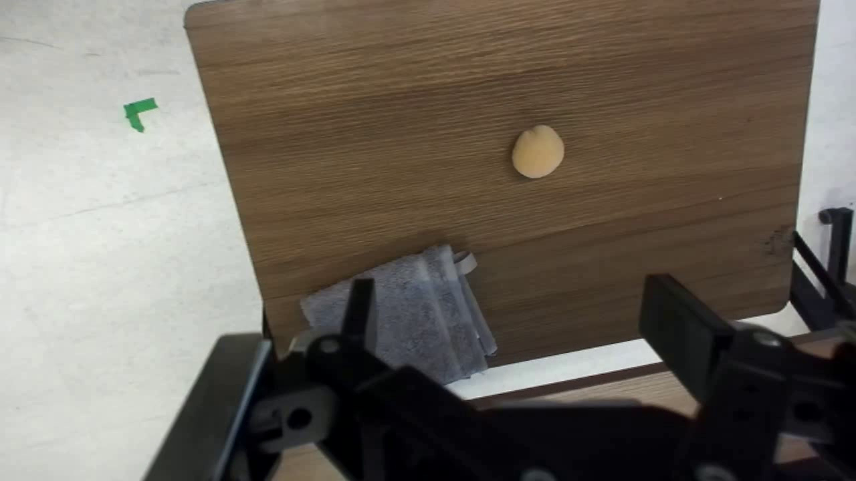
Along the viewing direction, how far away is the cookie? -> 51.9 cm.
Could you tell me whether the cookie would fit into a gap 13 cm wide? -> Yes.
